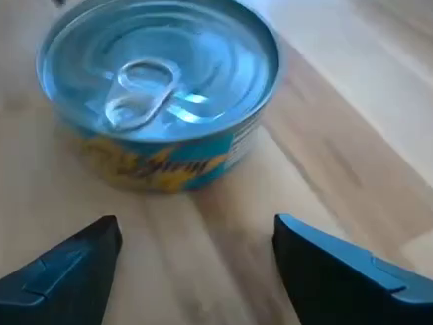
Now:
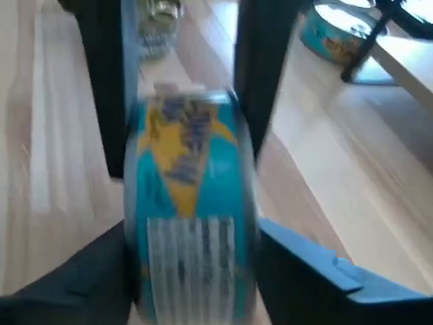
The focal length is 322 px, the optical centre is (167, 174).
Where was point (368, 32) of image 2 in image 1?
out of view
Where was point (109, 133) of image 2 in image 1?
moved
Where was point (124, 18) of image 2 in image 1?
moved
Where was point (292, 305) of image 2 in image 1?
on the gripper
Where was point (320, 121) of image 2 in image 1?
out of view
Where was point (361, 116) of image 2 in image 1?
out of view
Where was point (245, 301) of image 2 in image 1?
moved
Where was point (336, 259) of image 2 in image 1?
on the gripper
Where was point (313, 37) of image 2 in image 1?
out of view
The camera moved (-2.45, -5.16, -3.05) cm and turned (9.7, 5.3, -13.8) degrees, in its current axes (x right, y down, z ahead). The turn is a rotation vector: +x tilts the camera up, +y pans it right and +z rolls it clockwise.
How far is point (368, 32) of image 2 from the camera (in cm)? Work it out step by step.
Match in image 1: out of view, so can't triangulate
Depth: about 33.8 cm
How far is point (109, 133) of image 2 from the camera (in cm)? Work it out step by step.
Match in image 1: it moved, so can't triangulate
Depth: about 9.4 cm
